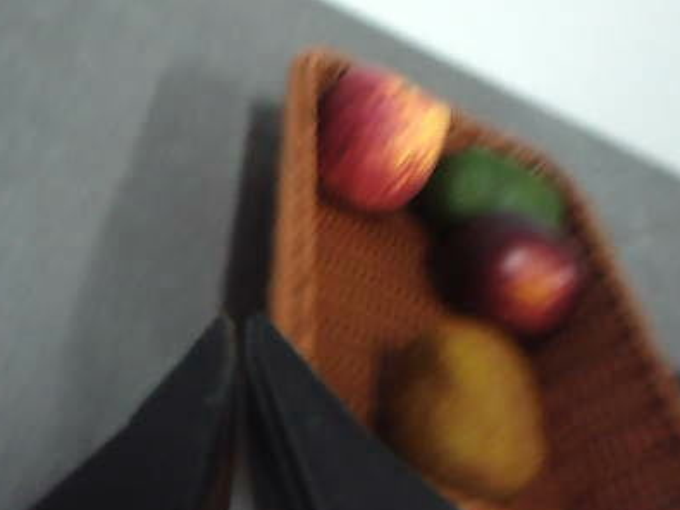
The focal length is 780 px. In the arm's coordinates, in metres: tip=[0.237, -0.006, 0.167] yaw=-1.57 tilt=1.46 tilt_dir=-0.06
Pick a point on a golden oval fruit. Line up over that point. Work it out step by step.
Golden oval fruit: at (469, 405)
Going straight down, the gripper lands: below the picture
Offset right in the picture: about 0.130 m
Offset up in the picture: about 0.115 m
Picture right, in the arm's axes = (cos(yaw), sin(yaw)) = (cos(-1.57), sin(-1.57)) = (0.001, -1.000)
Picture up, in the arm's axes = (-sin(yaw), cos(yaw)) = (1.000, 0.001)
Move = offset right * picture right + offset up * picture up = 0.130 * (0.001, -1.000) + 0.115 * (1.000, 0.001) = (0.115, -0.130) m
Goal = tip + move = (0.237, -0.006) + (0.115, -0.130) = (0.352, -0.136) m
Distance to move = sqrt(0.115^2 + (-0.130)^2) = 0.174 m
Lined up before the move (within 0.02 m)? 0.174 >= 0.02, so no
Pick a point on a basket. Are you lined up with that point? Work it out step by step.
Basket: at (333, 288)
Going straight down, the gripper lands: below the picture
Offset right in the picture: about 0.100 m
Offset up in the picture: about 0.202 m
Picture right, in the arm's axes = (cos(yaw), sin(yaw)) = (cos(-1.57), sin(-1.57)) = (0.001, -1.000)
Picture up, in the arm's axes = (-sin(yaw), cos(yaw)) = (1.000, 0.001)
Move = offset right * picture right + offset up * picture up = 0.100 * (0.001, -1.000) + 0.202 * (1.000, 0.001) = (0.202, -0.100) m
Goal = tip + move = (0.237, -0.006) + (0.202, -0.100) = (0.439, -0.106) m
Distance to move = sqrt(0.202^2 + (-0.100)^2) = 0.225 m
Lined up (within 0.02 m)? 0.225 >= 0.02, so no
